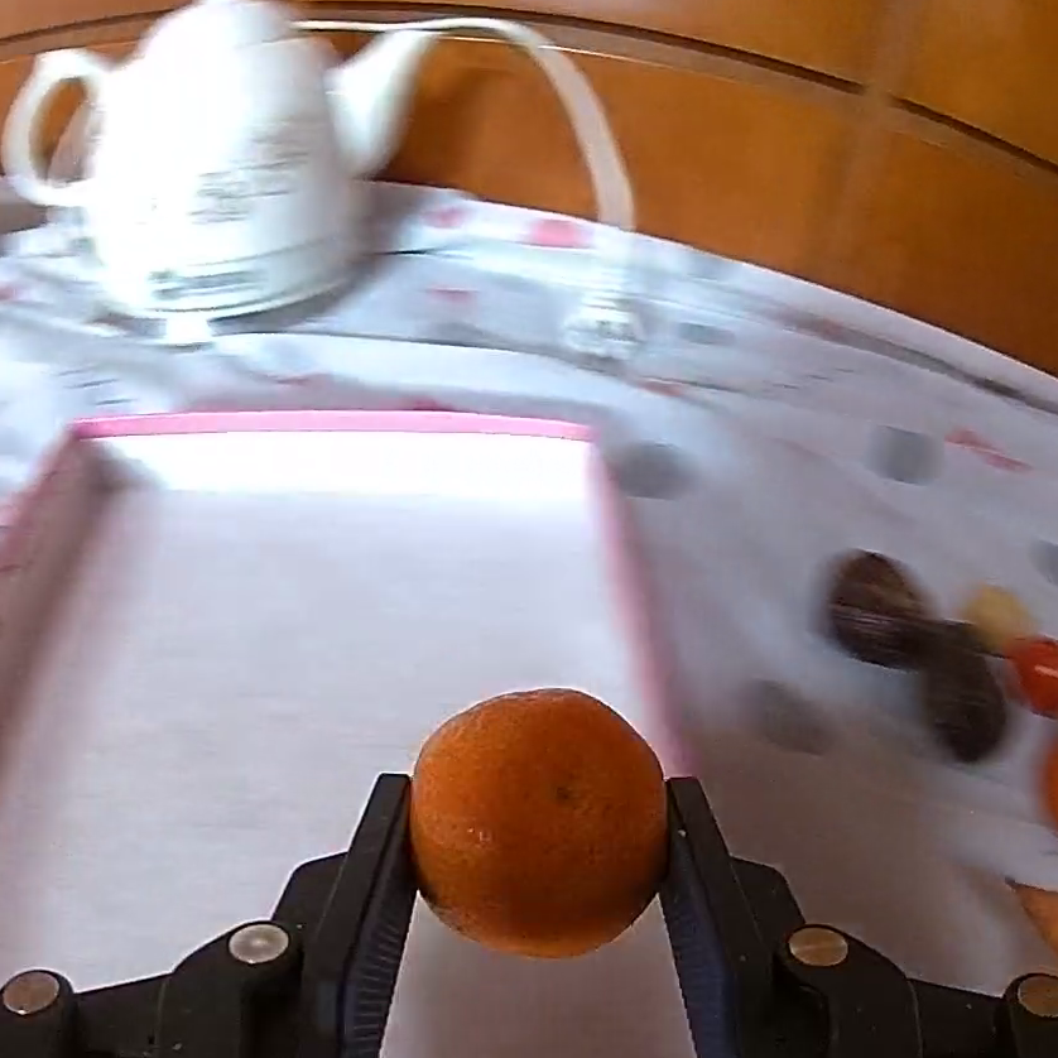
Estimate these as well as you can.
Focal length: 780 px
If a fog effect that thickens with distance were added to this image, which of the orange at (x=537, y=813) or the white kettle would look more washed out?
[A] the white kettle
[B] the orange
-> A
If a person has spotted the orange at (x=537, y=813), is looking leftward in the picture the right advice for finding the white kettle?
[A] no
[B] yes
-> B
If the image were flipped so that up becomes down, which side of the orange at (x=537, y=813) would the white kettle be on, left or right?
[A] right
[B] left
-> B
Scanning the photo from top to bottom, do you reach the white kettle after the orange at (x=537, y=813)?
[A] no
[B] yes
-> A
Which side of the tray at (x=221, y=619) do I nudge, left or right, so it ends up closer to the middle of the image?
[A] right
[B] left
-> B
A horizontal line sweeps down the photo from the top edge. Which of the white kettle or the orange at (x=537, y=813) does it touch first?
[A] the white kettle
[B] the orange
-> A
